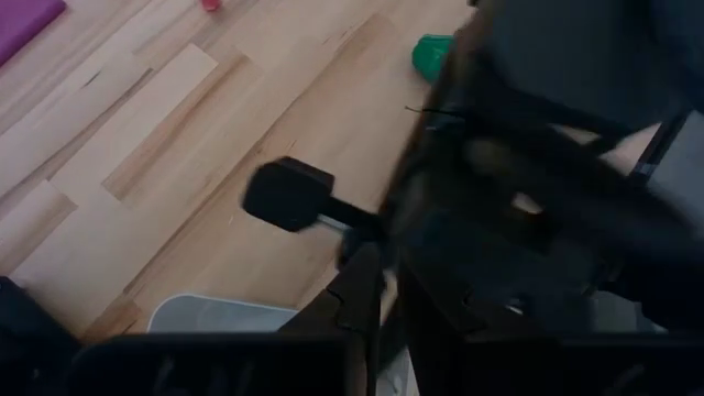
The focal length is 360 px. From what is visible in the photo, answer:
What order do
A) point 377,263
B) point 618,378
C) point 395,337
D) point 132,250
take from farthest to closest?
point 132,250, point 395,337, point 377,263, point 618,378

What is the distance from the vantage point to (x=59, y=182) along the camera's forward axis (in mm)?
354

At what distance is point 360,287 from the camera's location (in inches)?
2.97

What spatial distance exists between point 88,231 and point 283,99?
0.770ft

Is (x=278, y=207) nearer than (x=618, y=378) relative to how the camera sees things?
No

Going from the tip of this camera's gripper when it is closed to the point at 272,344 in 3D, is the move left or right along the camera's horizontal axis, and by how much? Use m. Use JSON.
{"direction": "left", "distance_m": 0.018}

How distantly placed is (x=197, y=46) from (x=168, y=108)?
0.08 m

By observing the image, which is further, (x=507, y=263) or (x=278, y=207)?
(x=278, y=207)

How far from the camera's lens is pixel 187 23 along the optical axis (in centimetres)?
39.5

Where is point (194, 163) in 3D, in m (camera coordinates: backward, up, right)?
(-0.366, 0.039, -0.166)

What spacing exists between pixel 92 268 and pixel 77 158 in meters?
0.11

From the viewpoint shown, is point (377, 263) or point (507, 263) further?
point (507, 263)

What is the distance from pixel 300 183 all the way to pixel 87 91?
1.126ft

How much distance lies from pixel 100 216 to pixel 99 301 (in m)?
0.08

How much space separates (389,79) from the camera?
1.301 ft

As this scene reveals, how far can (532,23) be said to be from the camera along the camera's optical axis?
0.323 feet

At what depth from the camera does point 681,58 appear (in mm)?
96

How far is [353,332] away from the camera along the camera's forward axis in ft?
0.19

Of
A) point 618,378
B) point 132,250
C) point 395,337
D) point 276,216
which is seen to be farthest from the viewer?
point 132,250

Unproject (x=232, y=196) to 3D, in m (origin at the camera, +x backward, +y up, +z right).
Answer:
(-0.362, 0.005, -0.124)

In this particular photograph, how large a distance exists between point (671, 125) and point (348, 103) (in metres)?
0.38

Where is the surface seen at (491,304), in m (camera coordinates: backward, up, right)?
(-0.068, -0.020, 0.026)

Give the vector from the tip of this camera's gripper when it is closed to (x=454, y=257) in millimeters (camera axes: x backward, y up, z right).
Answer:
(-19, -1, 26)

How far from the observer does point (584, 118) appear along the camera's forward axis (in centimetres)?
10.3

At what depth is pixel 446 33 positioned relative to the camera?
0.41 m

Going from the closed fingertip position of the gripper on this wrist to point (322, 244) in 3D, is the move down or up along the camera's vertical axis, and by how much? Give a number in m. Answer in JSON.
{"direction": "down", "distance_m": 0.024}

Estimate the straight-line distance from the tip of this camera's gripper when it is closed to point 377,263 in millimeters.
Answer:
19
